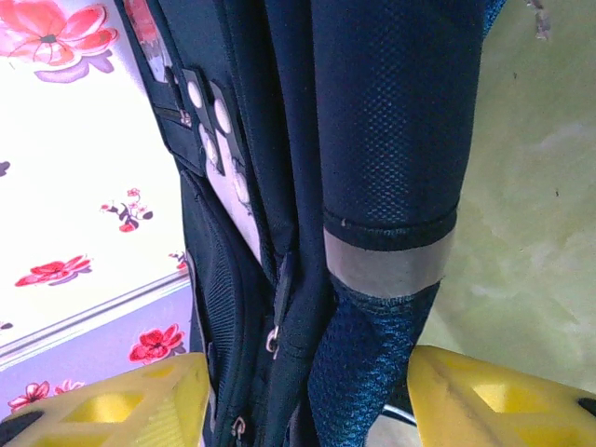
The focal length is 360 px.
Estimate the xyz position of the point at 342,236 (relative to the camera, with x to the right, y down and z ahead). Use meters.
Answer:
(0.009, 0.002, 0.075)

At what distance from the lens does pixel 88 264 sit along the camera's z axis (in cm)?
64.8

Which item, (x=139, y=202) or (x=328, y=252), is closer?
(x=328, y=252)

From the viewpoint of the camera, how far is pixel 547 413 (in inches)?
2.34

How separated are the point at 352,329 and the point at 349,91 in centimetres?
5.3

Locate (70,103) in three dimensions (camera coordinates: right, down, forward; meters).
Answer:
(-0.252, -0.132, 0.393)

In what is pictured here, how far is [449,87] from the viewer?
0.06m

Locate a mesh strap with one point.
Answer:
(391,113)

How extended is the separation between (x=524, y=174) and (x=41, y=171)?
51.4 centimetres

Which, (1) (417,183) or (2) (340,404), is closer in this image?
(1) (417,183)

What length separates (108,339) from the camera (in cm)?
78.1

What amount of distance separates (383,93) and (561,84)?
74 mm

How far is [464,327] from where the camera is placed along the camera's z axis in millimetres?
170

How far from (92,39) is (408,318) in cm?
41.0

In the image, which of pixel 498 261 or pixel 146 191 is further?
pixel 146 191

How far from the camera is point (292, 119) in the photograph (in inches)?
3.42

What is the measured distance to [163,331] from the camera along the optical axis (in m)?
0.81

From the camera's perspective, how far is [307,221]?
0.10 meters
